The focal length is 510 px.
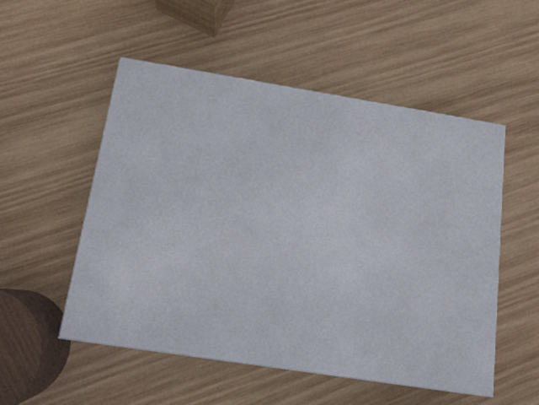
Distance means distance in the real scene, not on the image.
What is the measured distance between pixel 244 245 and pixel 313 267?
36 millimetres

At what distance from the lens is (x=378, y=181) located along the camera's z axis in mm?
263

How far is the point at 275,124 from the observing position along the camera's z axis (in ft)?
0.864

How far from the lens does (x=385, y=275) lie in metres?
0.254

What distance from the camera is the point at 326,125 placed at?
0.874 feet

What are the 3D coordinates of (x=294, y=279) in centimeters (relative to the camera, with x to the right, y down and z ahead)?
(1.2, 3.8, 24.9)

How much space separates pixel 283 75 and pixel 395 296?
0.468 ft

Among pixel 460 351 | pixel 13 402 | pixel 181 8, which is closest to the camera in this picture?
pixel 13 402

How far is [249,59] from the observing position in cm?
30.2

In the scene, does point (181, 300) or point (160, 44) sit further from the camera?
point (160, 44)

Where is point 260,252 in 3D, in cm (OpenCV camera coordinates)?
(-0.4, 2.5, 25.0)

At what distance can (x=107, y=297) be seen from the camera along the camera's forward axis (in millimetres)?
238

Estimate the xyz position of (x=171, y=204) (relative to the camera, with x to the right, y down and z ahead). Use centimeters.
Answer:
(-4.8, 0.1, 25.0)

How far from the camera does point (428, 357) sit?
0.248m

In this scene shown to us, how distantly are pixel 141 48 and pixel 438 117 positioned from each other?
0.568ft

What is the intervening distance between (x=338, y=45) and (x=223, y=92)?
0.089m

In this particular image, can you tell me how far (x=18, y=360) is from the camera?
0.708ft

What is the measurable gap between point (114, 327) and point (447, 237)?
17.0cm

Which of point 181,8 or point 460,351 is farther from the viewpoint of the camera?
point 181,8

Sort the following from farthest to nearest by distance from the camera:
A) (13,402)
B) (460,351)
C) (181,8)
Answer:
(181,8) > (460,351) > (13,402)

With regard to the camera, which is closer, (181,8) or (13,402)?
(13,402)

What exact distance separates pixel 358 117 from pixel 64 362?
19.6 centimetres

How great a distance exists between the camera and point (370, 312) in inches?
9.83
